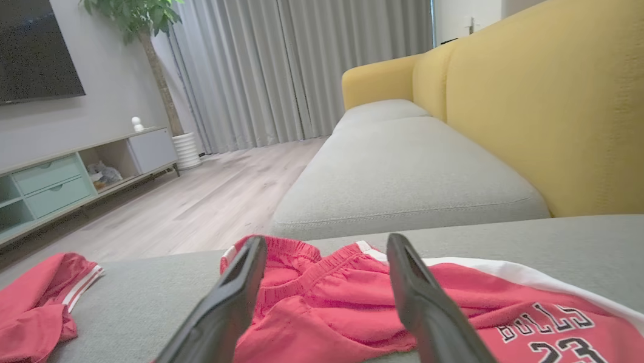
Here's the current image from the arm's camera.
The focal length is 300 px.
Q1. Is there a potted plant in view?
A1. Yes.

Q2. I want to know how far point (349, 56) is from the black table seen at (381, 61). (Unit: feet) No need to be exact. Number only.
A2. Not in the image.

